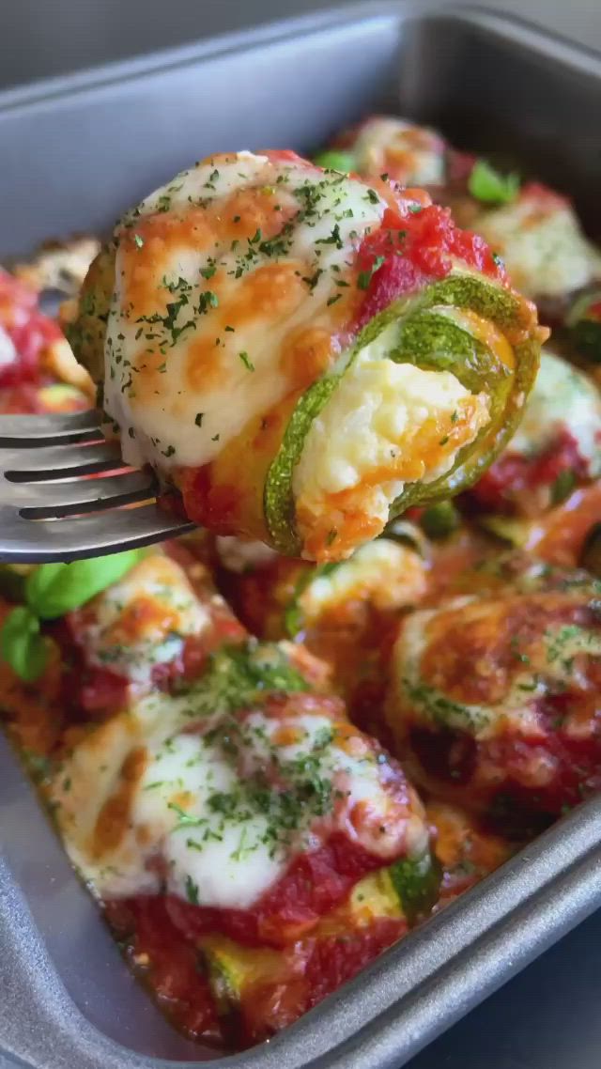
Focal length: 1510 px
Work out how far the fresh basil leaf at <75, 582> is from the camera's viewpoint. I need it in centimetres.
28.9

